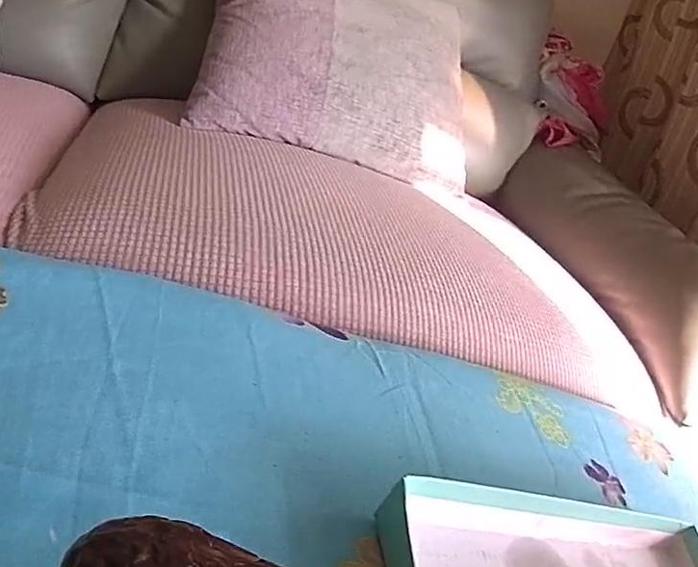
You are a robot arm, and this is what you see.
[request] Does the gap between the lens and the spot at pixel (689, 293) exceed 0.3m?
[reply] yes
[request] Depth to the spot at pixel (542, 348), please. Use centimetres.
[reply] 59.9cm
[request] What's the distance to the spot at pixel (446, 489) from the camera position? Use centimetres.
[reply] 28.8cm
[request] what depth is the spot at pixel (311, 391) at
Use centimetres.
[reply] 35.2cm
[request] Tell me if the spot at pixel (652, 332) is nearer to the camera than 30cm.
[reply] no
